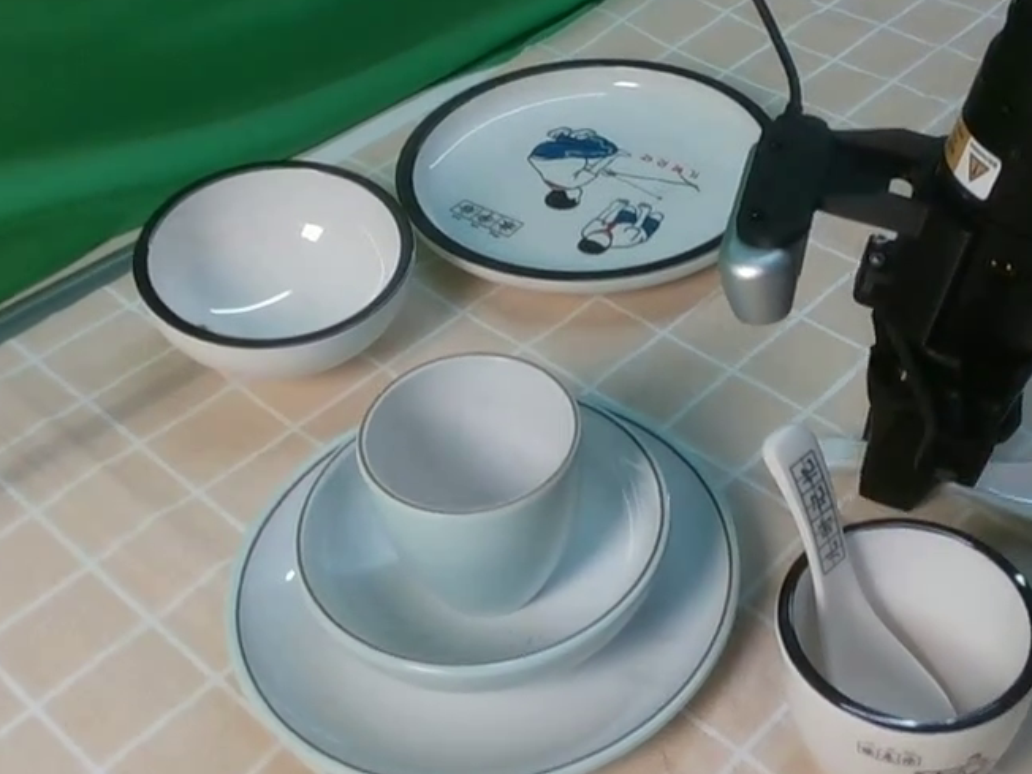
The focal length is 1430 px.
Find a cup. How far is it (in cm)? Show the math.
Pixel: (467, 429)
Edge pixels: (456, 608), (474, 353)
Size in the image = √((474 - 456)² + (608 - 353)²) = 256 px
Physical size ≈ 8.7 cm
Distance from the camera = focal length × physical size / size in the image = 1430 × 8.7 / 256 = 48.6 cm
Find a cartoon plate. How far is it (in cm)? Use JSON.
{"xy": [565, 179], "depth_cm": 71.0}
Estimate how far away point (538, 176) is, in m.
0.713
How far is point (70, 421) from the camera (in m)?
0.594
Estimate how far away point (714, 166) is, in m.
0.713
